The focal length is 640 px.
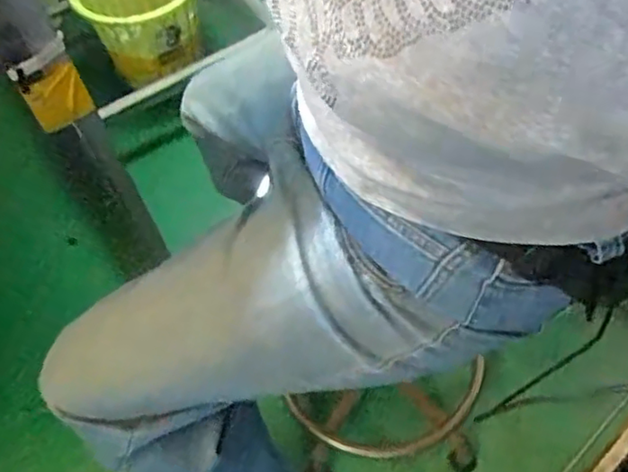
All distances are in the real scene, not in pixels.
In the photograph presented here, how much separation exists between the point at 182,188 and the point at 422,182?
1097mm

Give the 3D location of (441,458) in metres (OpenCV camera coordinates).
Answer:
(0.202, 0.352, 1.007)

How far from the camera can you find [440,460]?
1005 millimetres

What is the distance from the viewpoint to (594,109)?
0.210 metres

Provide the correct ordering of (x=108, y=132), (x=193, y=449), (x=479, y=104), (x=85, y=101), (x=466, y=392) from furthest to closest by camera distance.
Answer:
(x=108, y=132), (x=466, y=392), (x=85, y=101), (x=193, y=449), (x=479, y=104)

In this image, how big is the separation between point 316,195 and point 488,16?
1.068ft

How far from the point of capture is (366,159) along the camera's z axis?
38.9 centimetres

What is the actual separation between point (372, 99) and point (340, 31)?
2.9 centimetres

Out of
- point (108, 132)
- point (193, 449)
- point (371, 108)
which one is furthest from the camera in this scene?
point (108, 132)

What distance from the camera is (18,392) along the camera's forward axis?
103.6 centimetres

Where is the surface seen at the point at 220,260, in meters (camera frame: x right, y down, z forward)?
(-0.077, 0.021, 0.531)

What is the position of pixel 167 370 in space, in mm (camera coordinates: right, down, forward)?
(-114, 105, 499)

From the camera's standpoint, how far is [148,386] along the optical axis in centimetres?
52.4

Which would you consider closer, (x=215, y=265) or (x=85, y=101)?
(x=215, y=265)

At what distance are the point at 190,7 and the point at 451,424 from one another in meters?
0.979

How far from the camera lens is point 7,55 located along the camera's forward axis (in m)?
0.613

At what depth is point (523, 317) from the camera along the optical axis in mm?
485

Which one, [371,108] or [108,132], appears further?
[108,132]

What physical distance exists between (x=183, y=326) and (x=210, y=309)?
2.5 centimetres

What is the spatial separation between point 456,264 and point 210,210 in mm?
1059

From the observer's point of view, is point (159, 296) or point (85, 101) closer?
point (159, 296)

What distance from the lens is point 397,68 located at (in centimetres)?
24.4

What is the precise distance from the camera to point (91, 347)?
54.2 centimetres
